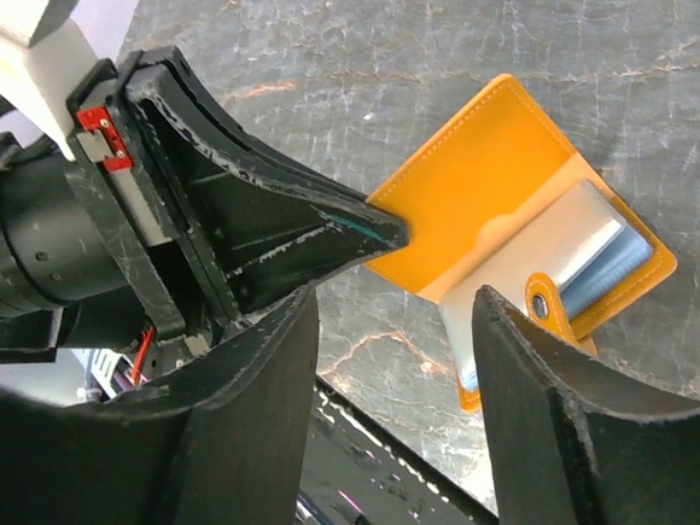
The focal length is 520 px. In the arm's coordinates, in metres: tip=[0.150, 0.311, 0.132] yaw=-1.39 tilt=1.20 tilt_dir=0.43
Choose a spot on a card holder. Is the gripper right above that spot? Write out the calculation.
Card holder: at (497, 168)
Where the gripper would land: (538, 324)
Gap right in the image ≈ 0.003 m
Gap up in the image ≈ 0.062 m
Image right, in the arm's axes = (cos(yaw), sin(yaw)) = (cos(-1.39), sin(-1.39)) = (0.180, -0.984)
Image up, in the arm's axes = (-sin(yaw), cos(yaw)) = (0.984, 0.180)
Move = gap right × image right + gap up × image up = 0.003 × (0.180, -0.984) + 0.062 × (0.984, 0.180) = (0.062, 0.008) m
Goal = tip + move = (0.150, 0.311) + (0.062, 0.008) = (0.212, 0.319) m
Length of the move = √(0.062² + 0.008²) = 0.063 m
Lined up (within 0.02 m)? 0.063 ≥ 0.02, so no
